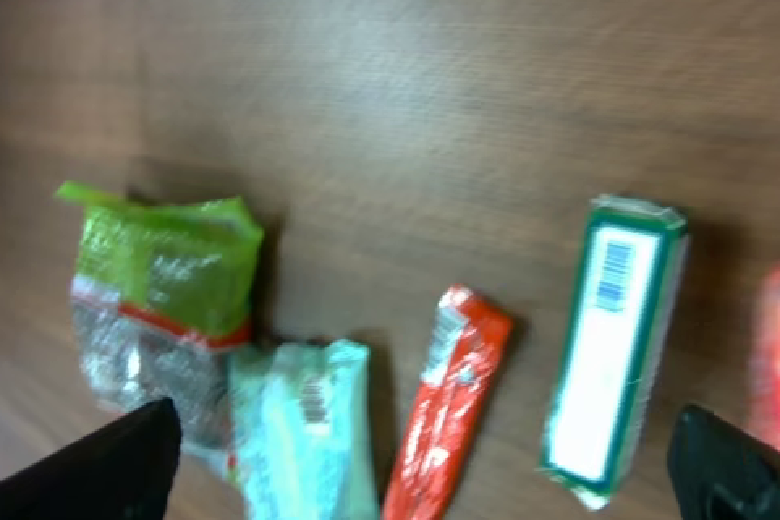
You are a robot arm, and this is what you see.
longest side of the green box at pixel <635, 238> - 3.9 inches
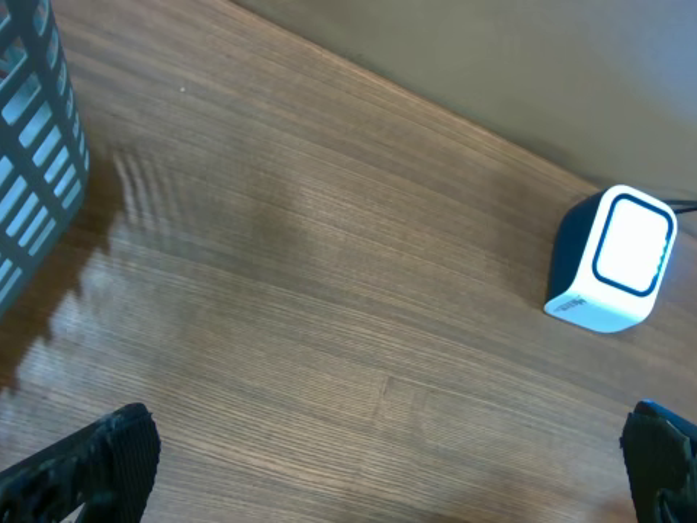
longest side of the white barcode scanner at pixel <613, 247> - 5.6 inches
